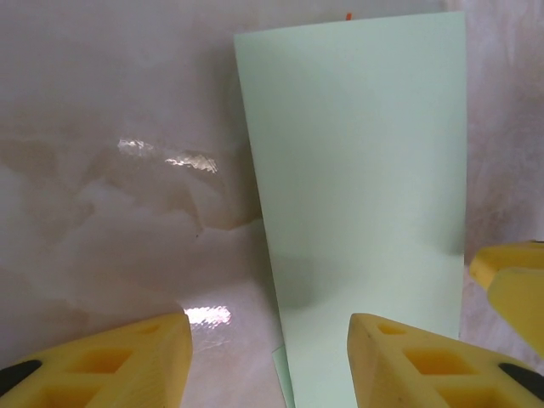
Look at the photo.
Quick one: pixel x=211, y=255 or pixel x=314, y=387, which is farther out from the camera?
Pixel x=314, y=387
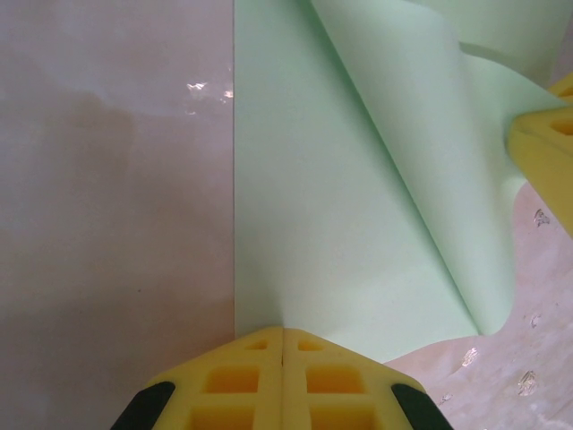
Quick one: the paper @ x=340, y=223 or pixel x=190, y=88, which is farther out from the camera?
The paper @ x=340, y=223
